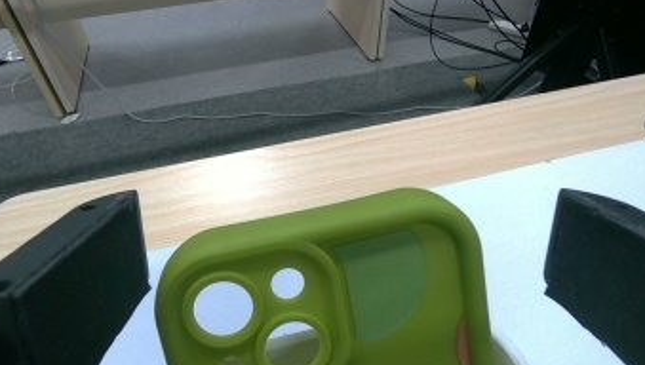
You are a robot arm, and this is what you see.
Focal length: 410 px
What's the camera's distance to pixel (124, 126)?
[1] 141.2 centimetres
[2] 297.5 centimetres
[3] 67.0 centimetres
1
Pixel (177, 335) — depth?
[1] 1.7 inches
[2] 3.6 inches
2
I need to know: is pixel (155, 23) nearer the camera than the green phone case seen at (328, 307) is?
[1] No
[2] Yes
1
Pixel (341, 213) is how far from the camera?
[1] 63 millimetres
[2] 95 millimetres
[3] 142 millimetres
2
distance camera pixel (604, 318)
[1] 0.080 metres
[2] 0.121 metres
1
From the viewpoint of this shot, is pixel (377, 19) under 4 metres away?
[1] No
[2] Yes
2
